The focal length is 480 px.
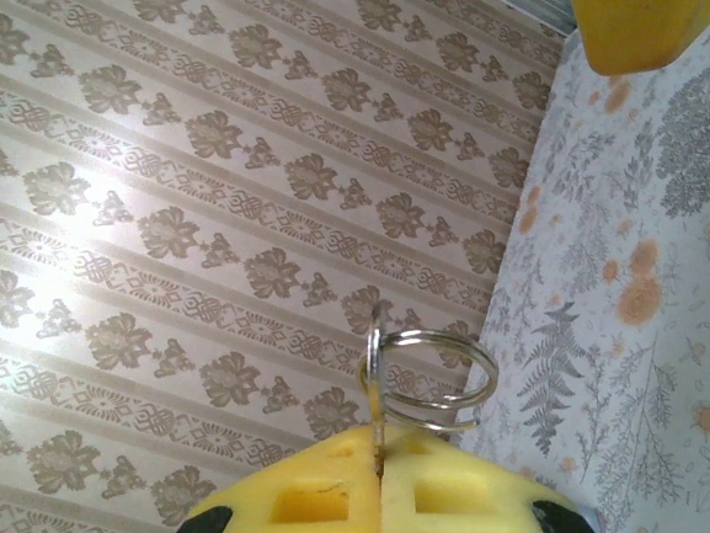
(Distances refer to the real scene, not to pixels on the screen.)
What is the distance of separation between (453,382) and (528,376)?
0.158 metres

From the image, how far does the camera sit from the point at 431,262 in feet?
2.214

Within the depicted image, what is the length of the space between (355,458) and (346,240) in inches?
22.86

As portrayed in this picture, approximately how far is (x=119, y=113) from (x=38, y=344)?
0.962 ft

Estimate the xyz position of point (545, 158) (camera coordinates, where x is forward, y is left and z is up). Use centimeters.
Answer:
(67.1, -27.1, 15.4)

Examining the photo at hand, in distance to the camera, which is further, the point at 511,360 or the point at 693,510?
the point at 511,360

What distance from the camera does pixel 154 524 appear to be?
549 mm

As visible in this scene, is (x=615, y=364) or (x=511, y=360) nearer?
(x=615, y=364)

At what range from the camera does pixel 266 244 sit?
0.630m

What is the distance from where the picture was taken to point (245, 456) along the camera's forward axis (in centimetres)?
58.3

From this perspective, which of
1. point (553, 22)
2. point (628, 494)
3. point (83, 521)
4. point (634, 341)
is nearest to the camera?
point (628, 494)

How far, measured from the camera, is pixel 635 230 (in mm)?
437

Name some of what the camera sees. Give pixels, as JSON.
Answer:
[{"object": "key", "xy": [378, 404]}]

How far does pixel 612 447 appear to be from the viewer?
1.199 ft

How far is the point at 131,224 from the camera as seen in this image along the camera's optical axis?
0.596 m

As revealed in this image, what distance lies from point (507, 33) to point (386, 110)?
0.258m

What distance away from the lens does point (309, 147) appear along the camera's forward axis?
663 millimetres

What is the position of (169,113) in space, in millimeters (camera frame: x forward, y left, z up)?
(626, 239, 196)
